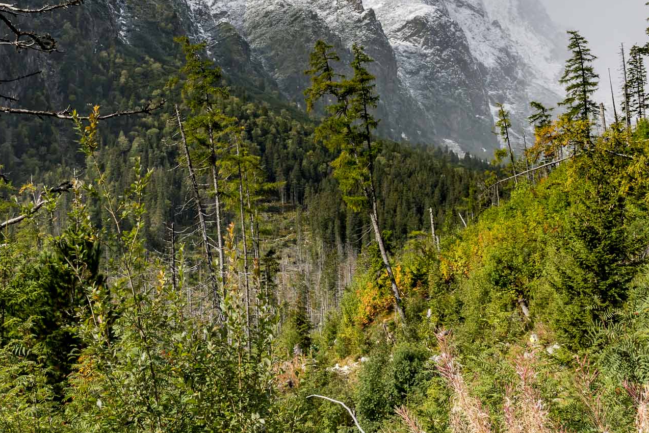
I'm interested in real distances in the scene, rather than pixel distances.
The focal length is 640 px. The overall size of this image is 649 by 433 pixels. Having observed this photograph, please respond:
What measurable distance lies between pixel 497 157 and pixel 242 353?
51978mm

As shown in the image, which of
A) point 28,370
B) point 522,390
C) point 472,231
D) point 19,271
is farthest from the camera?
point 472,231

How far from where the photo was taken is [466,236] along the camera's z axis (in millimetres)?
38000

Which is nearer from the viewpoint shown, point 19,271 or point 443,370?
point 443,370

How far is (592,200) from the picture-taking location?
17634 millimetres

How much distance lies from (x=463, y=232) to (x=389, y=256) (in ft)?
49.1

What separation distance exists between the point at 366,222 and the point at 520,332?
52842 mm

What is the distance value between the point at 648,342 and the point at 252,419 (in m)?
5.37

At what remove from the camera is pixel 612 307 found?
1660 cm

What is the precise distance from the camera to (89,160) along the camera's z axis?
564 centimetres

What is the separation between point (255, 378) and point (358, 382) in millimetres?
16177

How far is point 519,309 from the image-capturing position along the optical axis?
80.2ft

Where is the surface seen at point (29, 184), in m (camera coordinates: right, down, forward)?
(-3.82, -0.41, 7.76)

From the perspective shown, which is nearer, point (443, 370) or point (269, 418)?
point (443, 370)

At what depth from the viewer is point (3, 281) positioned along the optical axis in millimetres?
9584

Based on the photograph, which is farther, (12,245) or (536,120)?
(536,120)

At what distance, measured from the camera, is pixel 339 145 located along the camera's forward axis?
23353 mm

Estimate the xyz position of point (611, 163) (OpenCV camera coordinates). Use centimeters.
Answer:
(926, -197, 2319)

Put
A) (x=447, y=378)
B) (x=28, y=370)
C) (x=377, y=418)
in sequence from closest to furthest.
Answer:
(x=447, y=378)
(x=28, y=370)
(x=377, y=418)

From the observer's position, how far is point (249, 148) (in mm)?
23981

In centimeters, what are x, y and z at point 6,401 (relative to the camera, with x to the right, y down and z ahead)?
(-271, 155, 530)

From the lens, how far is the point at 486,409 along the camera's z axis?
3429 mm

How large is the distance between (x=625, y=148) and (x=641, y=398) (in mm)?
23843
